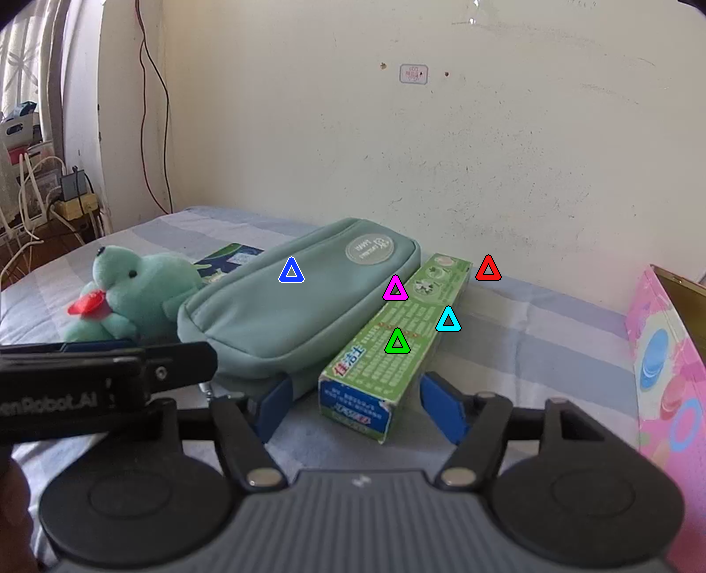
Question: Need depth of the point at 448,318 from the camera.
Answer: 23 cm

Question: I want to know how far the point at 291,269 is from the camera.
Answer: 22 cm

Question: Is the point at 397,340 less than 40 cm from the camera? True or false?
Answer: true

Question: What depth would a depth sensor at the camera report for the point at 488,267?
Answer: 37 cm

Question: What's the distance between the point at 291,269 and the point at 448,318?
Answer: 12 cm

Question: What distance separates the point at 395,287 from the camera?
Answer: 24 cm

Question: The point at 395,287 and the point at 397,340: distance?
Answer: 7 cm

